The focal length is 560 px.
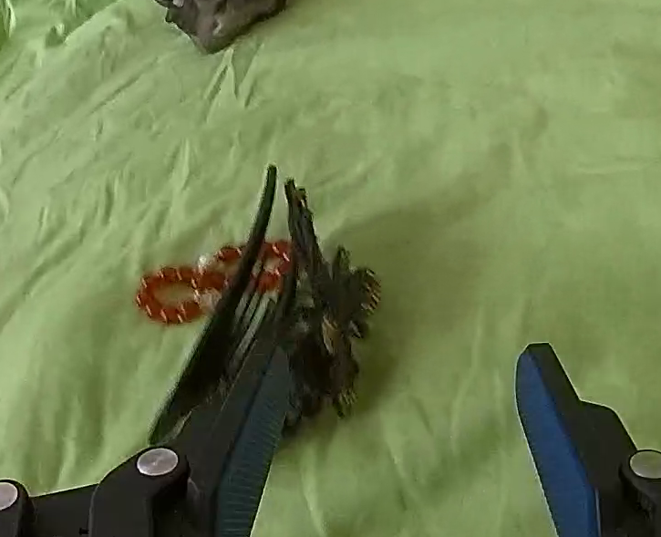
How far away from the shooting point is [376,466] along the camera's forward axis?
0.156 metres

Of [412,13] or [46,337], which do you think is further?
[412,13]

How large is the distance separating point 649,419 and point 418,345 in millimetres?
75

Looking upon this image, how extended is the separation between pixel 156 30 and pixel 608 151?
12.89 inches

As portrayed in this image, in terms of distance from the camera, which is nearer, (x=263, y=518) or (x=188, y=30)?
(x=263, y=518)

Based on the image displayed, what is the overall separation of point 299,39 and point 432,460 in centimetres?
24.8

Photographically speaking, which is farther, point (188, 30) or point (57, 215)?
point (188, 30)

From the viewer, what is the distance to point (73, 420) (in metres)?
0.199

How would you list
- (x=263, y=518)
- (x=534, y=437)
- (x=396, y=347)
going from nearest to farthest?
(x=534, y=437) → (x=263, y=518) → (x=396, y=347)

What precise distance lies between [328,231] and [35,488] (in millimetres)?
158

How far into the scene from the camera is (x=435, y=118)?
9.26 inches

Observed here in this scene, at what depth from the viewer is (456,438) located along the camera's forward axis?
15.3 centimetres

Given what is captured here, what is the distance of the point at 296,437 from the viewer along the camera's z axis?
0.560 ft

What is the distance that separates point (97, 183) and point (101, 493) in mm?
244

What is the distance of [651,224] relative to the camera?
0.166m

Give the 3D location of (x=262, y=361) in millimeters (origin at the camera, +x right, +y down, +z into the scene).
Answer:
(-13, 18, 106)

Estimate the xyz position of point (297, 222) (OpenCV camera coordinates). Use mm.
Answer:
(-12, -16, 197)

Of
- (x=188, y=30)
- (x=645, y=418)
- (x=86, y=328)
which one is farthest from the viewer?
(x=188, y=30)

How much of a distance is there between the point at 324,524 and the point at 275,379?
0.229 ft

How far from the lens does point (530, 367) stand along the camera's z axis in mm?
107

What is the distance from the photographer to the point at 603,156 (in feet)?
0.623

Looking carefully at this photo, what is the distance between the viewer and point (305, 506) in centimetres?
15.5

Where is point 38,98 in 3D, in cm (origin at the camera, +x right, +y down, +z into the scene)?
(-22.8, -12.2, 37.4)
